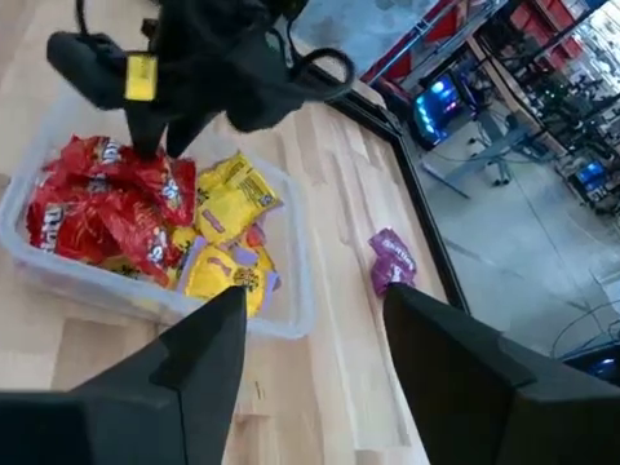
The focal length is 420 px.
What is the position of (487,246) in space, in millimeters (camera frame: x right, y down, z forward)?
(1339, 102, 3292)

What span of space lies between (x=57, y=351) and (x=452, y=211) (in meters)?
3.230

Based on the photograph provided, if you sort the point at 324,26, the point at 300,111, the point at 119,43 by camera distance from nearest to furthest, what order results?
the point at 119,43, the point at 300,111, the point at 324,26

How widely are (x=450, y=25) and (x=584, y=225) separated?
11.603 ft

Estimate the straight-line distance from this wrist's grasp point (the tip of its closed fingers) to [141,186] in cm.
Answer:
22.5

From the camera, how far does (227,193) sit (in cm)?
37.7

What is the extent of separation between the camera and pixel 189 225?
0.321m

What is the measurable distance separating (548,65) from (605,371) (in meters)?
2.309

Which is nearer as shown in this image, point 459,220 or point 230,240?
point 230,240

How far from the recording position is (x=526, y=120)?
2953 mm

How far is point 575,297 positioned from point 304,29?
12.138 feet

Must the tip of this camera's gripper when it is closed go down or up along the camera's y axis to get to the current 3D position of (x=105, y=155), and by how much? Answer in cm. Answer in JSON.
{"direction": "up", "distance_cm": 7.4}

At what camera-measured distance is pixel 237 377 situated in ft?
0.292

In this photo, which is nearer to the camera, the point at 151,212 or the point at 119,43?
the point at 151,212

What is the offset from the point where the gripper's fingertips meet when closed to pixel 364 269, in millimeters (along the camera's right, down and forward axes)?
(68, 30, 450)

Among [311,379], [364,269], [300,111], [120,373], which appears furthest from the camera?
[300,111]

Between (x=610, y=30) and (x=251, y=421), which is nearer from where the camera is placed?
(x=251, y=421)

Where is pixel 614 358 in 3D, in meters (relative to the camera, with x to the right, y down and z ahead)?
(1.763, 0.732, 2.563)

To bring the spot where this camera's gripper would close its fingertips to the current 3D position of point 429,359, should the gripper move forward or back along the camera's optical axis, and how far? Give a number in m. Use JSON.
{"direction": "back", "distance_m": 0.026}

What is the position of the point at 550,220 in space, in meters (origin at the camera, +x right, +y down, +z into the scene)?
(2.498, -0.129, 4.551)

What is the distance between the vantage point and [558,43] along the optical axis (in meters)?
3.479

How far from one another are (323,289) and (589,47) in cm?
417.8

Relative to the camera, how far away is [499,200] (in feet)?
13.136

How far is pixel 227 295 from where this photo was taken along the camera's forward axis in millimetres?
93

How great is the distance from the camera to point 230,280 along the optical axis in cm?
34.8

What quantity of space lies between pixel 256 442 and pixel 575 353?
3022mm

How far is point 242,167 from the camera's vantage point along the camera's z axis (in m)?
0.387
